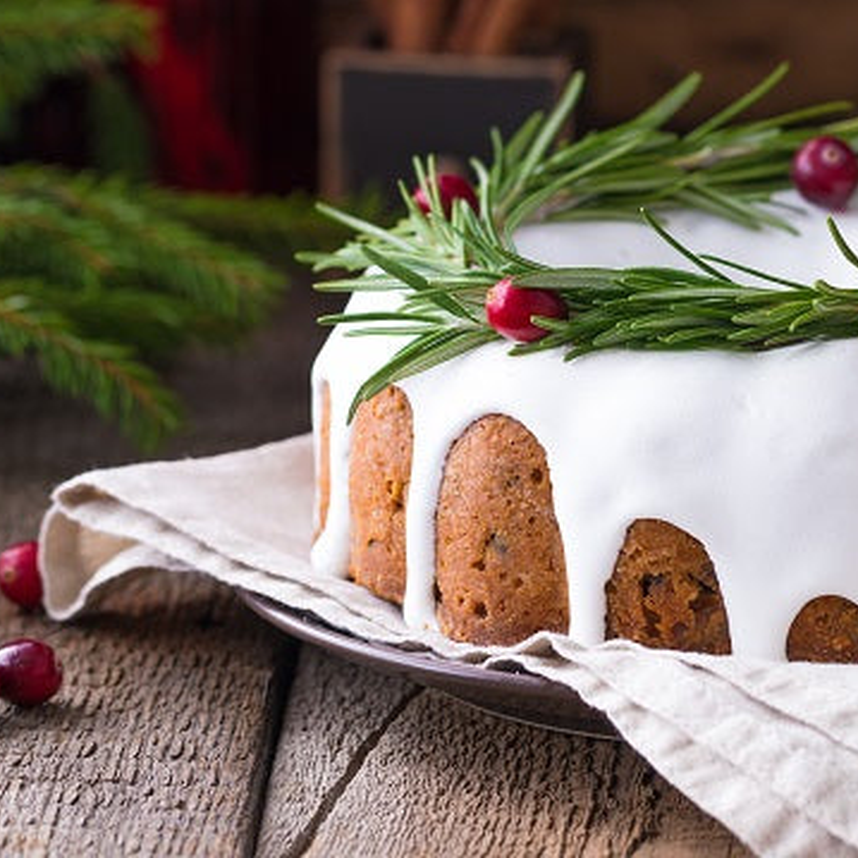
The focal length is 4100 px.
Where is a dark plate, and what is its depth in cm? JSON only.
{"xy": [448, 672], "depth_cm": 96.9}
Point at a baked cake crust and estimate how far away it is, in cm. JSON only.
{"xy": [687, 589], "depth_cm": 96.7}
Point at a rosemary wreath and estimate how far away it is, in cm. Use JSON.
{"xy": [742, 192], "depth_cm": 109.6}
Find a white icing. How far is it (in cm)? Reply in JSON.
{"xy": [799, 433], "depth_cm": 94.9}
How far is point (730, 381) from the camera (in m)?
0.959
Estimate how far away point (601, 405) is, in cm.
96.0
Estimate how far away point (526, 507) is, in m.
0.972
